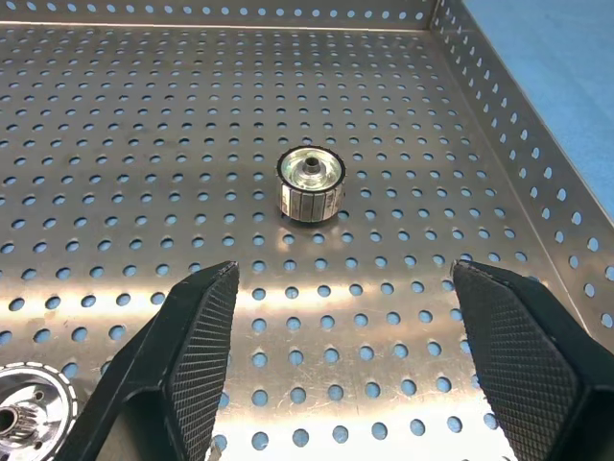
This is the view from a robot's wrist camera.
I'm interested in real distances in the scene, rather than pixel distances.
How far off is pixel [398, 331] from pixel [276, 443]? 7.7 cm
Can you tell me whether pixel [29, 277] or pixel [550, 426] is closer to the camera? Pixel [550, 426]
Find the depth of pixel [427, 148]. 27.2 cm
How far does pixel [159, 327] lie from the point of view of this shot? 6.9 cm
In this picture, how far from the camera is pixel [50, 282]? 19.2 cm
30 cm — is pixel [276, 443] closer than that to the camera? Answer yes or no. Yes
